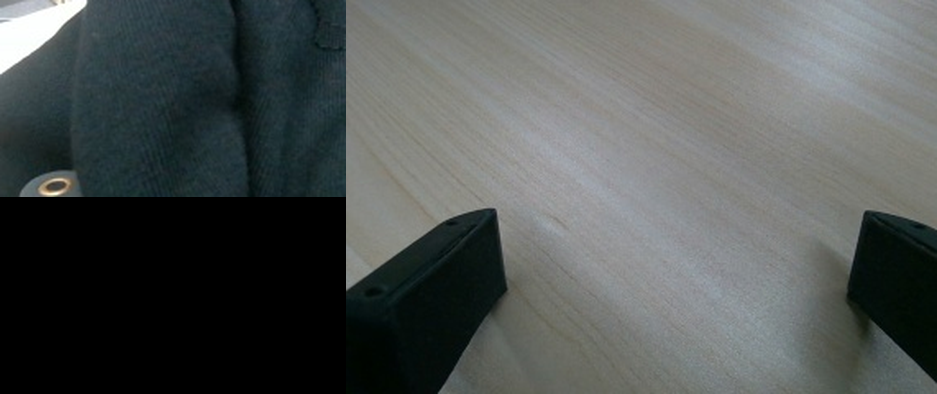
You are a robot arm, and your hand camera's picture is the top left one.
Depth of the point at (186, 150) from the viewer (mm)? 61 millimeters.
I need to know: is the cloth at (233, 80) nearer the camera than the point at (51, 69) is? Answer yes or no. Yes.
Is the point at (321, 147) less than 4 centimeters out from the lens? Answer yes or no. No.
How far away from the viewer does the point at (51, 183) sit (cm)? 8.0 centimeters.
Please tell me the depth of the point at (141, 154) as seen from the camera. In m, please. 0.061 meters.
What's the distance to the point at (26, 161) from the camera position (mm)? 124 millimeters.
